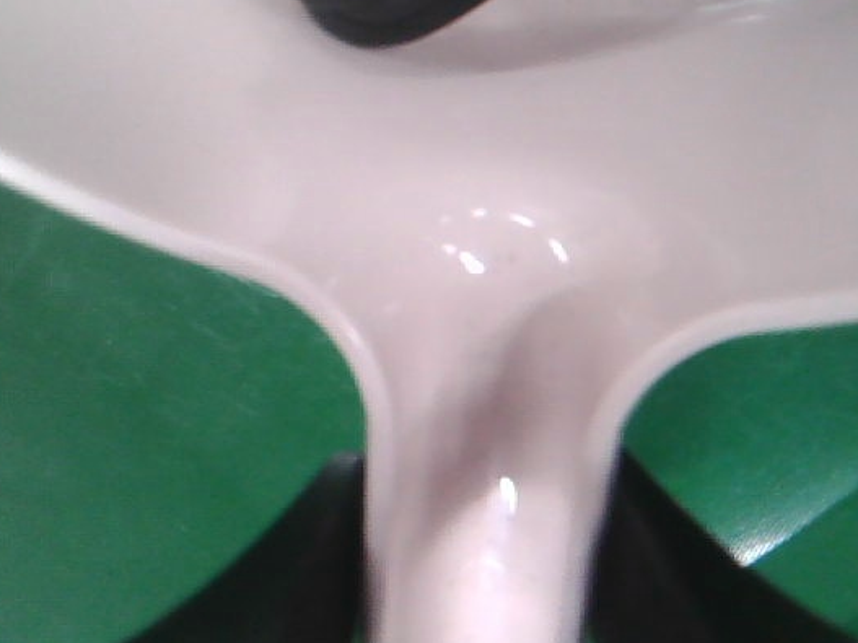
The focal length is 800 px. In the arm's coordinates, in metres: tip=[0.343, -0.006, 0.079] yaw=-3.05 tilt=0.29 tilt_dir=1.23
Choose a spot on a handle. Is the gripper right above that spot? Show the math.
Handle: at (481, 551)
Where the gripper would land: (474, 503)
Offset right in the image ≈ 0.003 m
Offset up in the image ≈ 0.007 m, after correcting for the viewing angle (in raw pixels, the point is below the landing spot)
Image right, in the arm's axes = (cos(yaw), sin(yaw)) = (cos(-3.05), sin(-3.05)) = (-0.996, -0.091)
Image up, in the arm's axes = (-sin(yaw), cos(yaw)) = (0.091, -0.996)
Move = offset right × image right + offset up × image up = 0.003 × (-0.996, -0.091) + 0.007 × (0.091, -0.996) = (-0.002, -0.007) m
Target = tip + move = (0.343, -0.006) + (-0.002, -0.007) = (0.341, -0.013) m
Distance to move = √((-0.002)² + (-0.007)²) = 0.007 m
Lined up (within 0.02 m)? 0.007 < 0.02, so yes
